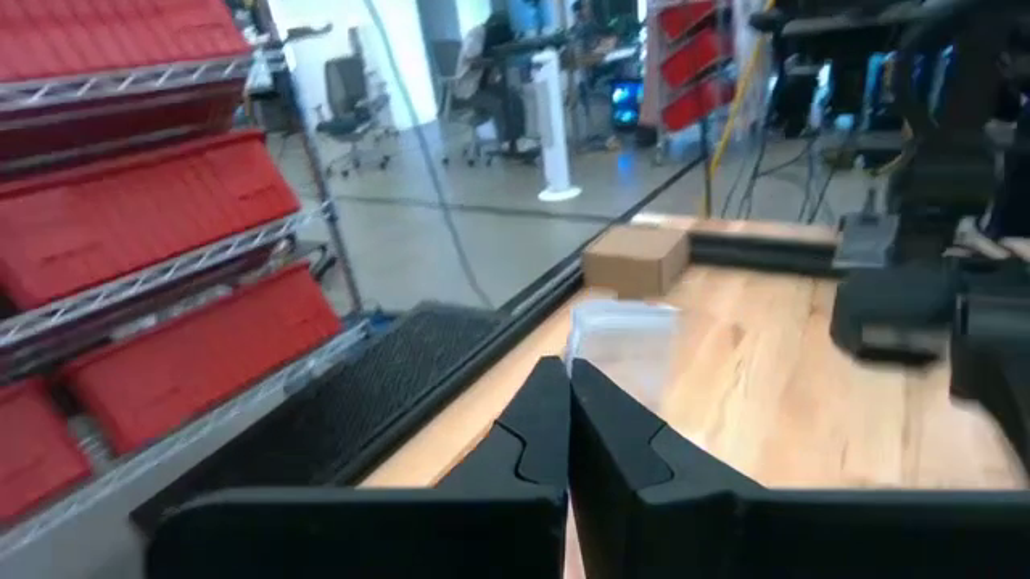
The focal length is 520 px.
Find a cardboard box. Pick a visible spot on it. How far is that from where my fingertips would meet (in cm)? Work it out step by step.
Where the fingertips would meet: pixel (567, 385), depth ~ 11.0 cm
Cardboard box: pixel (634, 259), depth ~ 64.5 cm
Forward = object depth - fingertip depth = 64.5 - 11.0 = 53.5 cm
Right of the fingertips ~ 13.3 cm
Down from the fingertips ~ -6.2 cm
Distance = sqrt(forward**2 + right**2 + down**2) = sqrt(53.5**2 + 13.3**2 + (-6.2)**2) = 55.5 cm
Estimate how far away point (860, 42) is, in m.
0.849
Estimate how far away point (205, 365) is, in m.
1.130
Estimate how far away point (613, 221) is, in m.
3.113
